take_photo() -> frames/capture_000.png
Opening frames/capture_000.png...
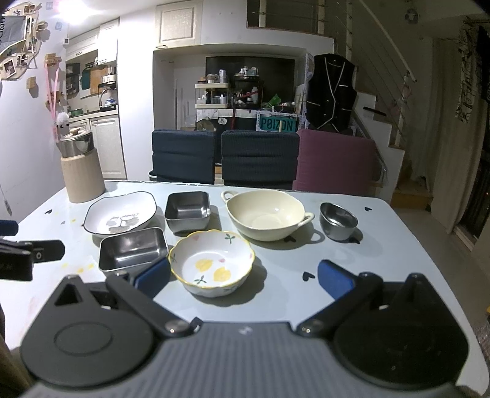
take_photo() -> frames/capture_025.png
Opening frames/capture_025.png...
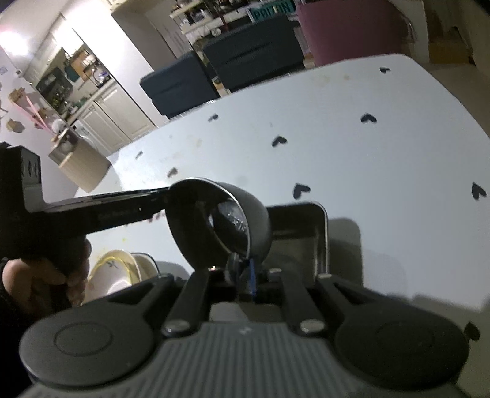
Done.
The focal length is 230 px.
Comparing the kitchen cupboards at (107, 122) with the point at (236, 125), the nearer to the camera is the point at (236, 125).
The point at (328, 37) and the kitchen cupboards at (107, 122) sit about 246.6 cm from each other.
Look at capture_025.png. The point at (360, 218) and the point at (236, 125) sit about 33.6 cm from each other.
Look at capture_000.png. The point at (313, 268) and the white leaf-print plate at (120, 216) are 48.2 cm apart.
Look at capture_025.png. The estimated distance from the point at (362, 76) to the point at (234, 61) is 56.0 cm.
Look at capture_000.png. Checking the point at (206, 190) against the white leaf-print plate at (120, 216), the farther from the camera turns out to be the point at (206, 190).
